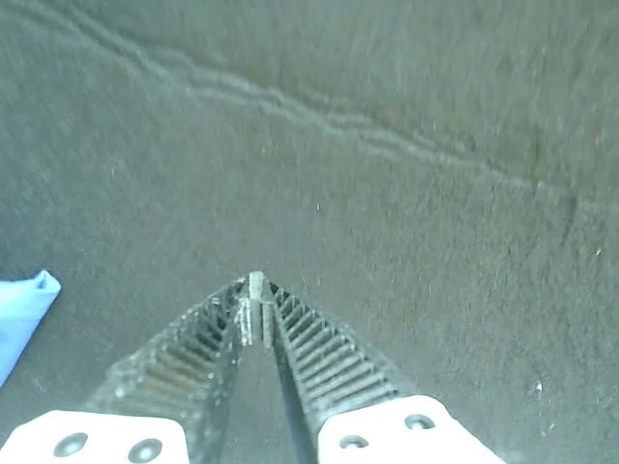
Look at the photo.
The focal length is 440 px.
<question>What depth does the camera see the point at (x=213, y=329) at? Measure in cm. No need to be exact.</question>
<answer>~10 cm.</answer>
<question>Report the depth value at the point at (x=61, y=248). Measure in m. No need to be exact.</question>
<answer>~0.22 m.</answer>
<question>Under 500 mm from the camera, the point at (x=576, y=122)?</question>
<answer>Yes.</answer>
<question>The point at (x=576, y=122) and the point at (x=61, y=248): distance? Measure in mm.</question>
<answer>~256 mm.</answer>
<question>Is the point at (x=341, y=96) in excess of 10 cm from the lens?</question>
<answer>Yes.</answer>
